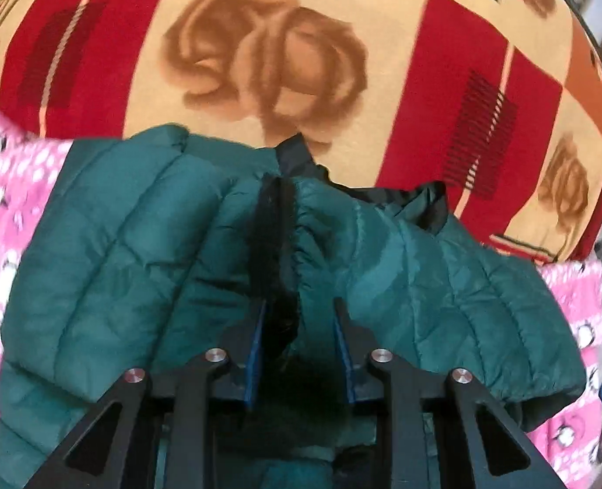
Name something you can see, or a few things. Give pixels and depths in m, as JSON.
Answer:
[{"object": "dark green quilted jacket", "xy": [134, 262], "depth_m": 0.118}]

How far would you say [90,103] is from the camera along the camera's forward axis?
18.9 centimetres

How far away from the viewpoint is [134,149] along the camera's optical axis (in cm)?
15.3

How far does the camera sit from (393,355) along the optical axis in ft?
0.249

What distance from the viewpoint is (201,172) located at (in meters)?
0.165

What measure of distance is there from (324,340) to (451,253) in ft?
0.447

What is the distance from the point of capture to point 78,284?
0.322 ft

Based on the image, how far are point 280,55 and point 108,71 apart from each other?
0.180 meters

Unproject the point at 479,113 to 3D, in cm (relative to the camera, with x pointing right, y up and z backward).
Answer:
(20.5, 14.9, -23.2)

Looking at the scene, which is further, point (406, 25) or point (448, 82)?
point (448, 82)

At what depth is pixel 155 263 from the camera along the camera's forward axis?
123 millimetres

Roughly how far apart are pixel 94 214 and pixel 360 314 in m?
0.153

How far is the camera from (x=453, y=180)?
10.49 inches

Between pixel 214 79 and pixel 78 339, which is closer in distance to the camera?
pixel 78 339

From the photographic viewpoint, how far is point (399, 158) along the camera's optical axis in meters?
0.252

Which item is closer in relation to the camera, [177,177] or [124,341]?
[124,341]

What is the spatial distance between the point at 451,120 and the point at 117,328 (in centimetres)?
32.9

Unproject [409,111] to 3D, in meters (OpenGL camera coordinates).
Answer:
(0.108, 0.132, -0.231)
